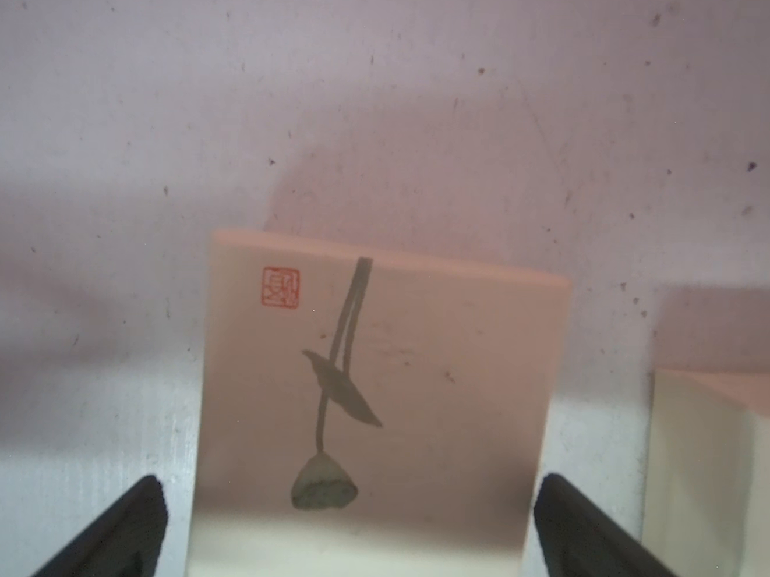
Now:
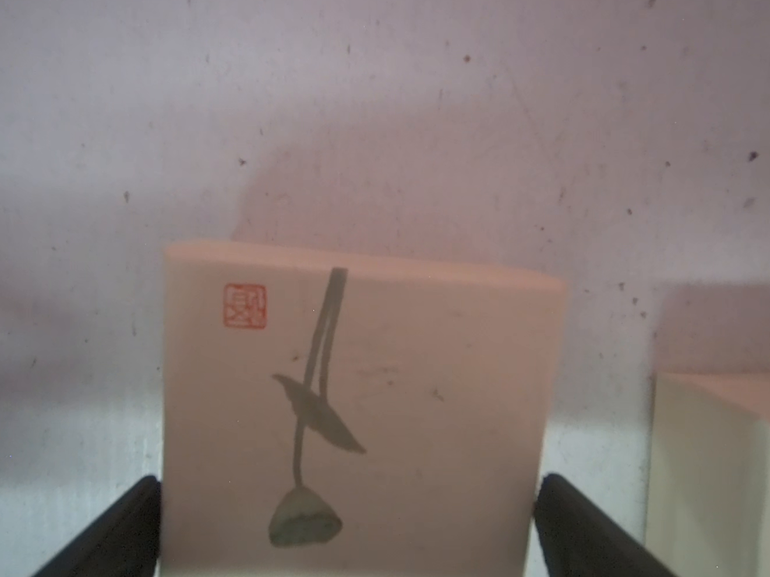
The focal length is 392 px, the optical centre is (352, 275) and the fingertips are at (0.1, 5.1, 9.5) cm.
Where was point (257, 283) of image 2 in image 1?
[292, 268]
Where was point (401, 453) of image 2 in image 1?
[412, 427]
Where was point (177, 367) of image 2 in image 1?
[218, 339]
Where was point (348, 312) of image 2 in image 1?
[371, 298]
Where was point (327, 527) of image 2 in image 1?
[344, 493]
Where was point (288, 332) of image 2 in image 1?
[317, 312]
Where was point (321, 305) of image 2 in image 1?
[347, 290]
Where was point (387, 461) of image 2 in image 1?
[401, 435]
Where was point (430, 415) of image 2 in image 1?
[439, 394]
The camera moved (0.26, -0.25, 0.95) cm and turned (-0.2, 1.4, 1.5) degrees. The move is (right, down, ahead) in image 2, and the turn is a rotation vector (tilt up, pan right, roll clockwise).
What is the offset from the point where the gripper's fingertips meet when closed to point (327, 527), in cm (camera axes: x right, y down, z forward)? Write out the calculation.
In image 1: (344, 493)
Lens distortion: small
Without the rotation = (344, 493) rotated by (0.2, -1.4, -1.5) degrees = (340, 492)
Shift in y = 492 - 527 = -35 px
Pixels from centre = 492 - 275 = 217 px
Depth = (focal length · move down - pixels from centre · move ahead) / shift = (392 · (-0.25) - 217 · 0.95) / (-35) = (-98 - 206.15) / (-35) = -304.15 / (-35) = 8.7 cm
Right of the camera ≈ -0.5 cm
Down from the camera ≈ 5.2 cm
From the fingertips = (right, down, depth) - fingertips = (-0.5, 5.2, 8.7) - (0.1, 5.1, 9.5) = (-0.6, 0.1, -0.8) cm
Between the fingers? yes
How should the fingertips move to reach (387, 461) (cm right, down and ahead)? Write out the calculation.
In image 1: (401, 435)
Lens distortion: small
Without the rotation = (401, 435) rotated by (0.2, -1.4, -1.5) degrees = (395, 432)
Shift in y = 432 - 461 = -29 px
Pixels from centre = 432 - 275 = 157 px
Depth = (focal length · move down - pixels from centre · move ahead) / shift = (392 · (-0.25) - 157 · 0.95) / (-29) = (-98 - 149.15) / (-29) = -247.15 / (-29) = 8.5 cm
Right of the camera ≈ 0.8 cm
Down from the camera ≈ 3.8 cm
From the fingertips = (right, down, depth) - fingertips = (0.8, 3.8, 8.5) - (0.1, 5.1, 9.5) = (0.7, -1.3, -1.0) cm
Between the fingers? maybe
